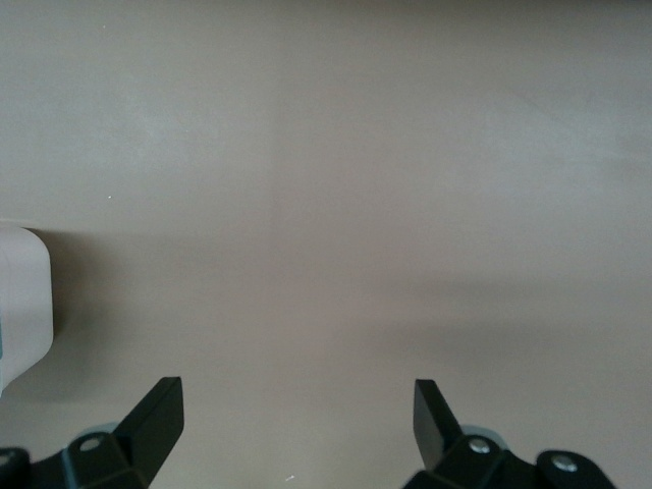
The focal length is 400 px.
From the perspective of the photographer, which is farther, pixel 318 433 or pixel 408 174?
pixel 318 433

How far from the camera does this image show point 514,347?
0.588 m

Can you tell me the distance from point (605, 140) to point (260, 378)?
23.61 inches

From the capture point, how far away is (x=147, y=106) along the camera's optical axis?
20.47 inches

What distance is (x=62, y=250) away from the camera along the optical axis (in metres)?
0.545

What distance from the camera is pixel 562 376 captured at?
0.598m

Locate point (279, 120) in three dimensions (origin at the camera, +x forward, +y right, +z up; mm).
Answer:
(529, -66, 168)

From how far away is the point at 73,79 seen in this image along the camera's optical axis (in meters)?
0.512

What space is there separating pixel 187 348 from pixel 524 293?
49.9cm

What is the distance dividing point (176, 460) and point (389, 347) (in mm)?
369

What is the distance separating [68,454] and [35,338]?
0.514 m

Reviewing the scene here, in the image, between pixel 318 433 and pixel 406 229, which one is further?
pixel 318 433

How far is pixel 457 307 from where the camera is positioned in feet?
1.889

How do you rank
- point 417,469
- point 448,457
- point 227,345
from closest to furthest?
point 448,457 → point 227,345 → point 417,469

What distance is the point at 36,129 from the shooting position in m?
0.519

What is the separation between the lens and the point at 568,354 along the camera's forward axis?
593mm

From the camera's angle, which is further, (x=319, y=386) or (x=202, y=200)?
(x=319, y=386)

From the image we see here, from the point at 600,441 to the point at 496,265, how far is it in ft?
1.112

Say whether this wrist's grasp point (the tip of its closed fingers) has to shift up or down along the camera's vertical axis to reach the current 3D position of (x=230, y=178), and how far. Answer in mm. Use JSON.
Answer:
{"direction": "up", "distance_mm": 152}

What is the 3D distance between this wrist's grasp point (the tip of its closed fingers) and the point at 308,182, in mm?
406

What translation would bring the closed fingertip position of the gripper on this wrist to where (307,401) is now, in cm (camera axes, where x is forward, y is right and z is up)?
(42.6, -2.1, -17.4)

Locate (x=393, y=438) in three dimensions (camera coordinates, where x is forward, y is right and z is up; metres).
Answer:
(0.603, 0.100, -0.296)

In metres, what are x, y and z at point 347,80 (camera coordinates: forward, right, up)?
(0.524, 0.026, 0.220)

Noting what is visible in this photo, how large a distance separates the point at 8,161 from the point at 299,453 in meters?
0.584

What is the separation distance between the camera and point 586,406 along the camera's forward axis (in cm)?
60.6

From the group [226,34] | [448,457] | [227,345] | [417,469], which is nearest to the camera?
[448,457]

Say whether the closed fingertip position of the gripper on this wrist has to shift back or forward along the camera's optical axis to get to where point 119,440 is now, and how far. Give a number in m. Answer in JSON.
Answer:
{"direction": "back", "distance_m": 0.044}
